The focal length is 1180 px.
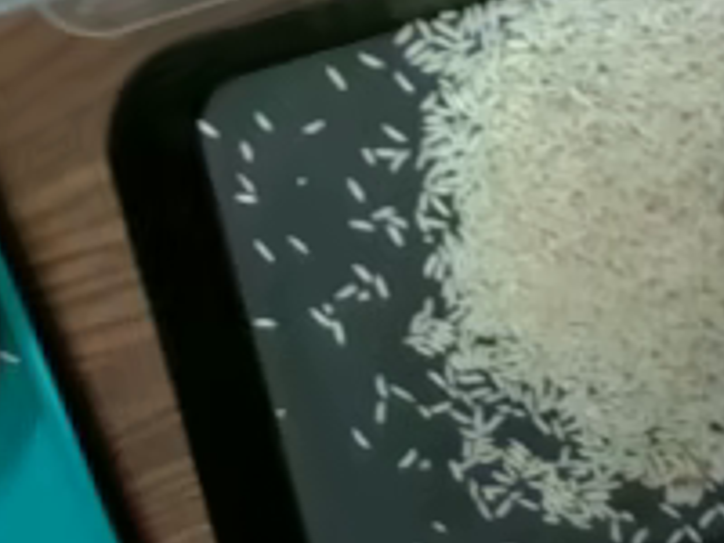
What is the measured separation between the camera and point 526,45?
0.298 meters

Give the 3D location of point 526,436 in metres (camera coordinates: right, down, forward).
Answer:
(0.043, 0.044, 0.317)

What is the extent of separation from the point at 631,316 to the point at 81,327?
153mm

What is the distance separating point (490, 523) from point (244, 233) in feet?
0.341

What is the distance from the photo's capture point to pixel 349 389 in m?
0.324

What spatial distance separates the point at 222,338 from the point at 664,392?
0.378 ft

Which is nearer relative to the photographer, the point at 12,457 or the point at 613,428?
the point at 613,428

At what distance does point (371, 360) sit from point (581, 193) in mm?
70

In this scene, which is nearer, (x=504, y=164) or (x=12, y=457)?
(x=504, y=164)

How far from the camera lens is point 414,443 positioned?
1.060 feet

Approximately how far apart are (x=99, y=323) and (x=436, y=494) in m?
0.108

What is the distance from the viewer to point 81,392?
0.343 metres

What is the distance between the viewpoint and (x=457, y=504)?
32.4 cm

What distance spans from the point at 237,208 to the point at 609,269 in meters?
0.098

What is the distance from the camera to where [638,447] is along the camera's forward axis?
0.311 metres

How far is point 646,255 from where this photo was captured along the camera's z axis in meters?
0.299

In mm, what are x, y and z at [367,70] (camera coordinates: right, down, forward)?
(0, -50, 307)

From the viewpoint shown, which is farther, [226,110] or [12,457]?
[12,457]

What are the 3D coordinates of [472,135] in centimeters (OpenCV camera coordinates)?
(2.7, -3.3, 30.4)

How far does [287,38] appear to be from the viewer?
0.308 metres

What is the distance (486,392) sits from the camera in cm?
31.6
